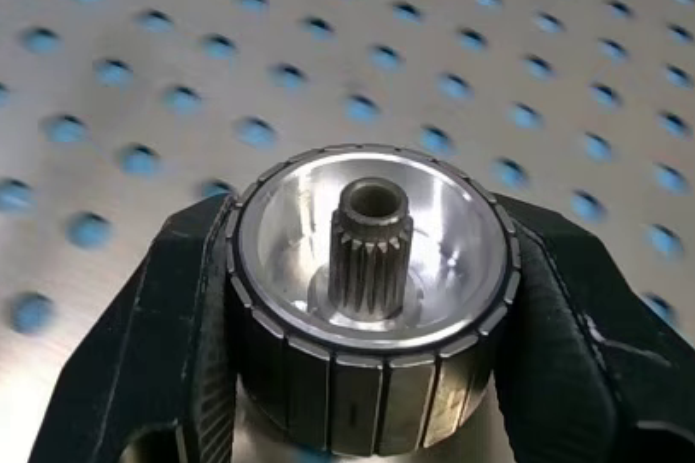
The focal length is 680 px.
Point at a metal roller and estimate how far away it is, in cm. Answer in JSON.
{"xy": [376, 260], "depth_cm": 7.6}
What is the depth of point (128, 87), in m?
0.134
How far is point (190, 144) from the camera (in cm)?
12.9
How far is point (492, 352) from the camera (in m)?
0.078
